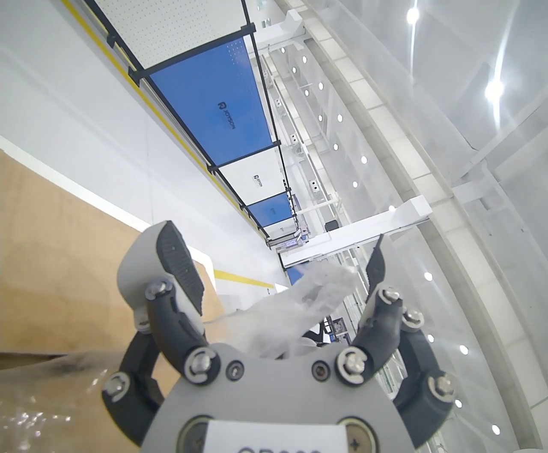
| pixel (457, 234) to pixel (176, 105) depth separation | 2.35 m |
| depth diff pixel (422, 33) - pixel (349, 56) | -1.94 m |
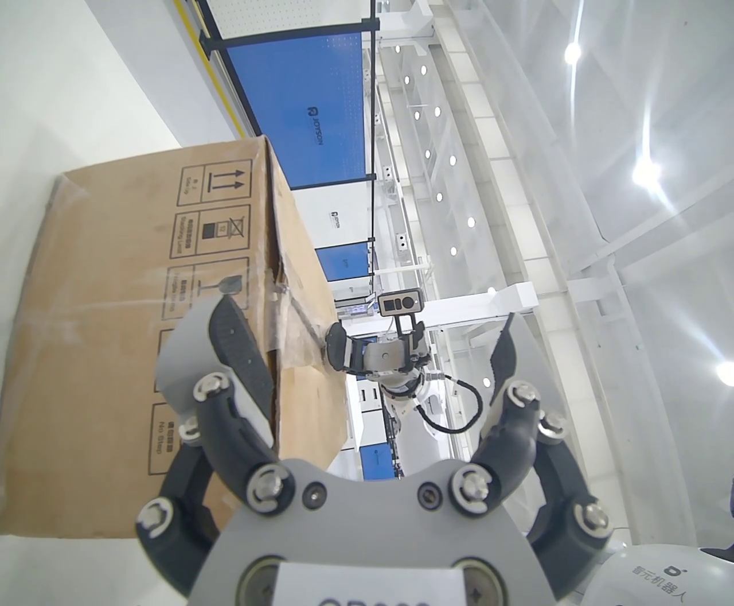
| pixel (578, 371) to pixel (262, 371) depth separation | 4.69 m |
